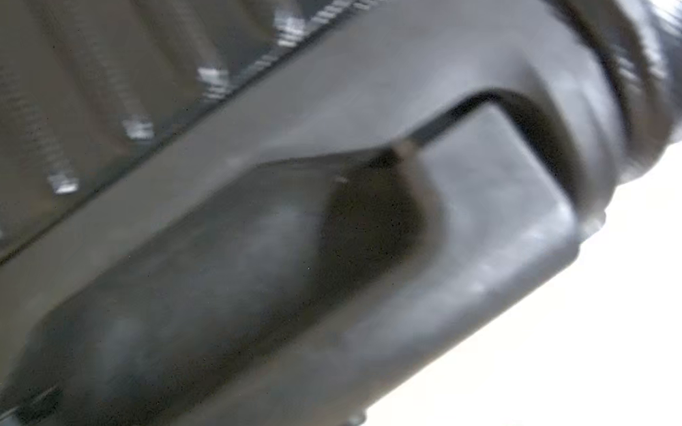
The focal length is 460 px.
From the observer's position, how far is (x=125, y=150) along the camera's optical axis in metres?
0.099

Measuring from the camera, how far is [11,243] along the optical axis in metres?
0.102

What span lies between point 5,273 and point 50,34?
0.053 metres

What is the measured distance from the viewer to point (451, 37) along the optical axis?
99mm

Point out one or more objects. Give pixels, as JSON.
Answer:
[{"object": "moulded handle", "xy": [397, 326]}]

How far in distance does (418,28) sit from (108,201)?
0.255 ft

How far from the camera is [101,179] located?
3.97 inches

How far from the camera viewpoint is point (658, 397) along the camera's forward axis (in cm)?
29.4

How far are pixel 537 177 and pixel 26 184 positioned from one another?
0.115m

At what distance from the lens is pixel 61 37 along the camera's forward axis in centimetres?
10.0

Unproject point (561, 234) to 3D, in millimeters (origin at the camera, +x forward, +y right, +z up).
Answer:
(104, 49, -4)

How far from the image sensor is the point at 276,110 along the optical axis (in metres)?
0.099

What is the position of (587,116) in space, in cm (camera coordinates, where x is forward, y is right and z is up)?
(10.3, 5.4, 2.0)

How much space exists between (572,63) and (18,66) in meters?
0.125

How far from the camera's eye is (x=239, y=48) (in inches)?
3.85
